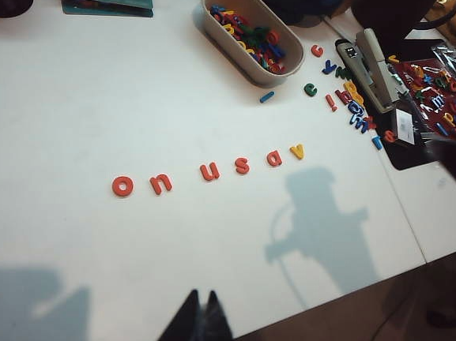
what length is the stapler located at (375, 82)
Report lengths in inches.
6
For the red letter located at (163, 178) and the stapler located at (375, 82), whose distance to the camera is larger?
stapler
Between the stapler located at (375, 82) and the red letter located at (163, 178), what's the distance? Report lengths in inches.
17
